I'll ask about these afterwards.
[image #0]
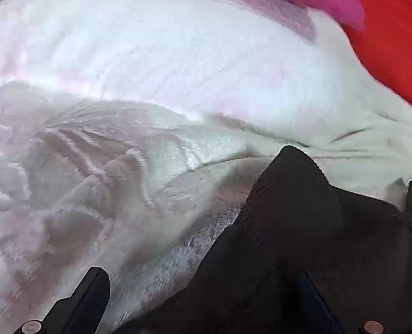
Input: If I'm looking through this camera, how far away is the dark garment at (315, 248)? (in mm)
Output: 128
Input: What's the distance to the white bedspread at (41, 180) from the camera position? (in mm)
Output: 164
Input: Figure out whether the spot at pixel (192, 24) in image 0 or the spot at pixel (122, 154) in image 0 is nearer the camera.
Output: spot at pixel (122, 154) in image 0
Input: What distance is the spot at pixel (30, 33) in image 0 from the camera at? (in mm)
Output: 253
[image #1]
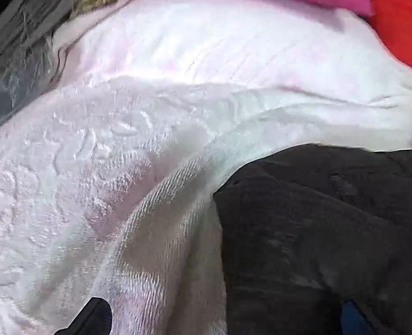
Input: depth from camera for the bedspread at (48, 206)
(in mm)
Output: 189
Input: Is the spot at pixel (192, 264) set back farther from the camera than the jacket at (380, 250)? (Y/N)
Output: Y.
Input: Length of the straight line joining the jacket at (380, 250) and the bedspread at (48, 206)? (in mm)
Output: 229
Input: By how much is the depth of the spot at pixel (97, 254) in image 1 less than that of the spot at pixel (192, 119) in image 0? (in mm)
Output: 79
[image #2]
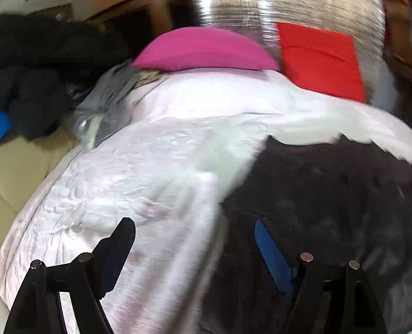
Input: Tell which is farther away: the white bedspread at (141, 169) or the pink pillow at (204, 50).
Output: pink pillow
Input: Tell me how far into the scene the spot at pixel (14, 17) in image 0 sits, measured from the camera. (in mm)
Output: 242
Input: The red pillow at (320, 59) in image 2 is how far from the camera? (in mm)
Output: 553
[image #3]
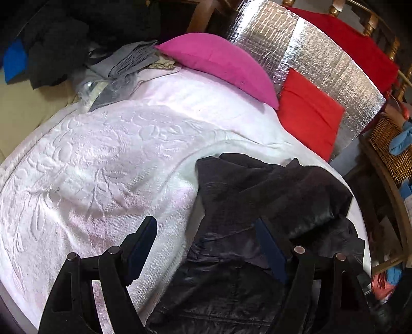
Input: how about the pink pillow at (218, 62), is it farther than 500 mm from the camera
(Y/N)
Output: N.
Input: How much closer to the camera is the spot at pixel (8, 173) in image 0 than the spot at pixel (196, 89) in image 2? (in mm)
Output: 310
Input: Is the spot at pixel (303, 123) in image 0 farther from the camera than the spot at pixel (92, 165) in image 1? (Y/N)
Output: Y.
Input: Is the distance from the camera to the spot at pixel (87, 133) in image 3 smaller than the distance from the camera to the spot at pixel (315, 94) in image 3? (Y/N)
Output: Y.
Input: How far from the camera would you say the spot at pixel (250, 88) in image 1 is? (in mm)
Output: 304
